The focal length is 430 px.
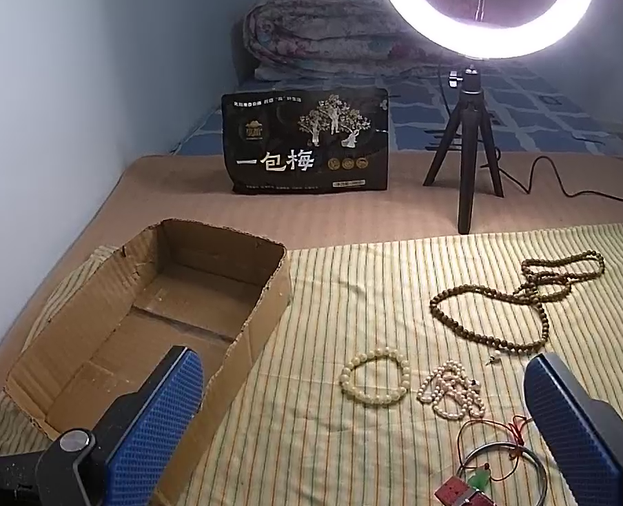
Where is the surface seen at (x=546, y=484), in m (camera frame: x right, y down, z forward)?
(0.165, 0.172, 0.241)

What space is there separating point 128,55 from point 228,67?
52.8 cm

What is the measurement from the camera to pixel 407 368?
0.347m

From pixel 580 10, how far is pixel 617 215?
0.310 meters

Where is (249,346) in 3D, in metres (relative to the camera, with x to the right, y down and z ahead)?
(-0.051, 0.076, 0.343)

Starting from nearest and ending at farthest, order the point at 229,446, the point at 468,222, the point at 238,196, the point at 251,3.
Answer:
the point at 229,446, the point at 468,222, the point at 238,196, the point at 251,3

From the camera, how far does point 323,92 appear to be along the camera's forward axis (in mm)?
540

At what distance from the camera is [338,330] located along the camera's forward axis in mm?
394

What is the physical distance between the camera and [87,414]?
1.049ft

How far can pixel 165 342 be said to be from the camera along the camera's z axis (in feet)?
1.268

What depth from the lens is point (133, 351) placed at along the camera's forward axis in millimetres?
379

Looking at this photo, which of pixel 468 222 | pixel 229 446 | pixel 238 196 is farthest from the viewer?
pixel 238 196

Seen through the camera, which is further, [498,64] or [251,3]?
[498,64]

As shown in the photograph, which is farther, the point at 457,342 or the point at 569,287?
the point at 569,287

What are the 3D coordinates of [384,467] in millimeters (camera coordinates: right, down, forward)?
(49, 157, 280)

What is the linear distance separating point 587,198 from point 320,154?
413 mm

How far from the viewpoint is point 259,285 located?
43.8 centimetres

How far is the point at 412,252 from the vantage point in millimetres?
477

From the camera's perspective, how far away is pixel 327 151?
1.899 ft

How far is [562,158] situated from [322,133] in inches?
17.40

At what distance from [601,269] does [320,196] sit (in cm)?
38.7

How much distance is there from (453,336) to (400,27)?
102.9cm

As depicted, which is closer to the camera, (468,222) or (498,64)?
(468,222)
